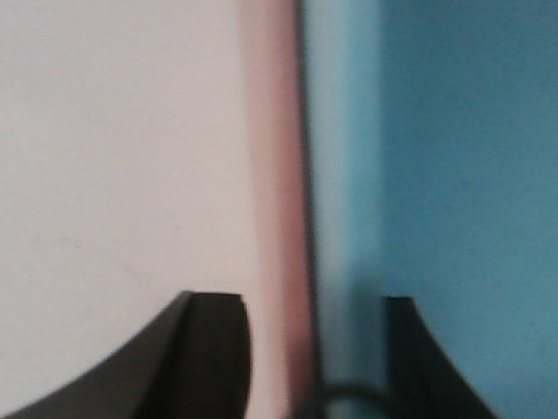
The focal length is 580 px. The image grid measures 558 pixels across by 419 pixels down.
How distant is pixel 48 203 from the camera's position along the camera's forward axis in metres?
0.19

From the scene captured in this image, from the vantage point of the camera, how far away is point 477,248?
175mm

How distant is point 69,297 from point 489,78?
0.15 metres

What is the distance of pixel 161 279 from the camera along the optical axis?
195mm

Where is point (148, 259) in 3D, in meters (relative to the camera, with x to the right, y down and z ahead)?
(-0.044, 0.017, 0.194)

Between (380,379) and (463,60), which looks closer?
(380,379)

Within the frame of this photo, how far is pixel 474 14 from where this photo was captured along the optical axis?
6.57 inches

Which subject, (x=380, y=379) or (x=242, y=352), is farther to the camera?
(x=380, y=379)

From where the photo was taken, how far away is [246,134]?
0.19m

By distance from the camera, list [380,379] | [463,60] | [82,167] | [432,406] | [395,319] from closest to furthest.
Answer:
[432,406], [395,319], [380,379], [463,60], [82,167]

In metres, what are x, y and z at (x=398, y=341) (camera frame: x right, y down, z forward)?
(0.021, 0.024, 0.104)

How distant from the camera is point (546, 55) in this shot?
0.561 feet

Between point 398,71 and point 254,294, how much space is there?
86 millimetres

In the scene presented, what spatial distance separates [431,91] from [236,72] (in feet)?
0.20

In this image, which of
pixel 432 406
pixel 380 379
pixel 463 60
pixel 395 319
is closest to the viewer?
pixel 432 406

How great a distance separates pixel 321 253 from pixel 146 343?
0.277 ft

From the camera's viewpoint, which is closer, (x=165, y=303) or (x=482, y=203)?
(x=482, y=203)

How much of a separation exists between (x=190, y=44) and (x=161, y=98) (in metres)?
0.02

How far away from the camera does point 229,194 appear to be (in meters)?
0.19

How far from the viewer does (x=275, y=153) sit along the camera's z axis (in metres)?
0.19

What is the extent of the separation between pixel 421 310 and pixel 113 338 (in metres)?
0.10

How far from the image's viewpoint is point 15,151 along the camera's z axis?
18.5 centimetres

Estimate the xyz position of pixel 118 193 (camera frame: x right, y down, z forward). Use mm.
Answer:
(-52, -5, 189)
